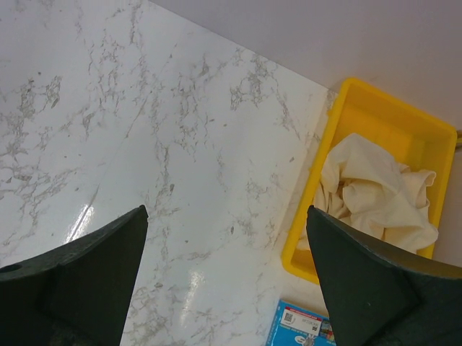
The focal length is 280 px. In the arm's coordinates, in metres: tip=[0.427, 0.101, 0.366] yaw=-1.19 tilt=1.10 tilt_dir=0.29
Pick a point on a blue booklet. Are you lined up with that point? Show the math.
Blue booklet: at (296, 326)
Where the gripper would land if lowered straight down: (193, 231)
Offset right in the image ≈ 0.168 m
Offset up in the image ≈ -0.154 m
Image right, in the arm's axes = (cos(yaw), sin(yaw)) = (cos(-1.19), sin(-1.19)) = (0.372, -0.928)
Image up, in the arm's axes = (-sin(yaw), cos(yaw)) = (0.928, 0.372)
Move = offset right × image right + offset up × image up = 0.168 × (0.372, -0.928) + (-0.154) × (0.928, 0.372) = (-0.080, -0.213) m
Target = tip + move = (0.427, 0.101) + (-0.080, -0.213) = (0.347, -0.112) m
Length of the move = √((-0.080)² + (-0.213)²) = 0.228 m
Lined up (within 0.02 m)? 0.228 ≥ 0.02, so no
